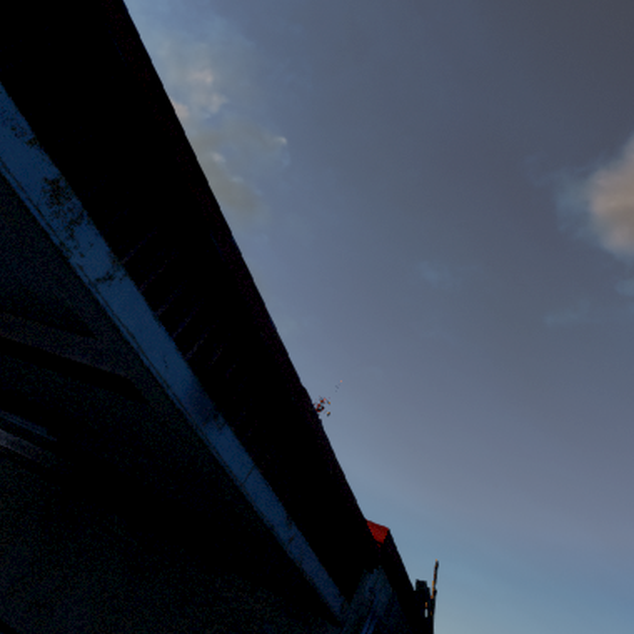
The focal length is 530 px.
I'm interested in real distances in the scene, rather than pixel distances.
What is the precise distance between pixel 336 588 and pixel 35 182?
15.5 feet

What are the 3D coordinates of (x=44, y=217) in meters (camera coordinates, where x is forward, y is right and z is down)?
(2.16, -1.07, -0.41)

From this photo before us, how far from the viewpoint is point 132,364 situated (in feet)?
9.30

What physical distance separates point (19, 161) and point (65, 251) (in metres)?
0.40

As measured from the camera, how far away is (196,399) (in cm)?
314

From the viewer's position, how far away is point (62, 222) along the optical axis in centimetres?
222

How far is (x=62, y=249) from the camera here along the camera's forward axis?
2.25 m

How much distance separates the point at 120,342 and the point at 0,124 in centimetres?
111

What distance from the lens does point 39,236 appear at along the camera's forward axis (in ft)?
7.27

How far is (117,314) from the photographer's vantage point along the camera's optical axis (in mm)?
2557

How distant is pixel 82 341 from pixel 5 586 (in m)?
5.16

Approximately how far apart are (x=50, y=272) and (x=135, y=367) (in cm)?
66

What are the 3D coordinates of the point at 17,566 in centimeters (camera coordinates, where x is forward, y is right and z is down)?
(735, -373, 305)

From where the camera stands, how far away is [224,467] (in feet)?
11.5

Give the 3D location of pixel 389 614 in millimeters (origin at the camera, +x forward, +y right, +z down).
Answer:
(6900, 914, 3577)

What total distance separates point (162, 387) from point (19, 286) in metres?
1.53

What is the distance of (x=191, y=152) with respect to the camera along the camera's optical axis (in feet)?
8.55

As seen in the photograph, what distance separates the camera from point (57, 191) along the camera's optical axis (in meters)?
2.18
